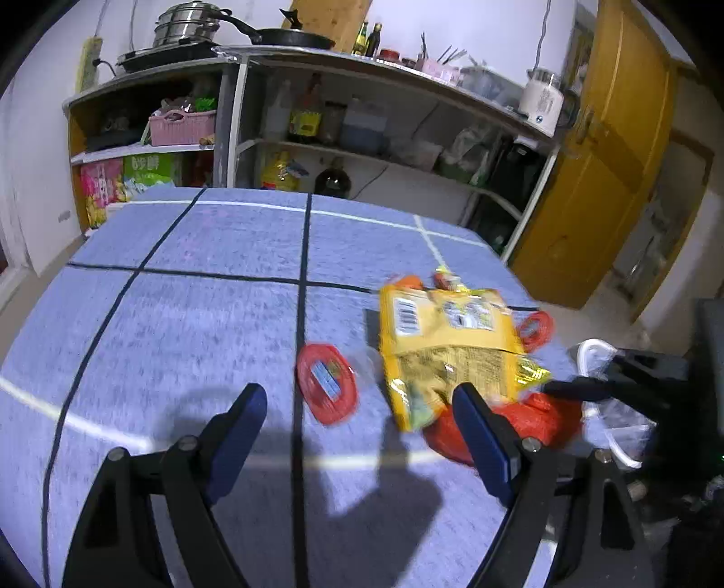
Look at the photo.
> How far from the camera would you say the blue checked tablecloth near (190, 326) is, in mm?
176 mm
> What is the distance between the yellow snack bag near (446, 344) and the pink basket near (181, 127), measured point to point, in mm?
859 mm
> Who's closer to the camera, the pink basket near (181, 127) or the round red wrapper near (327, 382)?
the round red wrapper
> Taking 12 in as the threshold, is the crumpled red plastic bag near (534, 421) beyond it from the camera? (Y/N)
N
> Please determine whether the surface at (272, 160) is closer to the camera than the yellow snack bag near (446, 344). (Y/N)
N
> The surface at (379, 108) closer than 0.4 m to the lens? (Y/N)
N
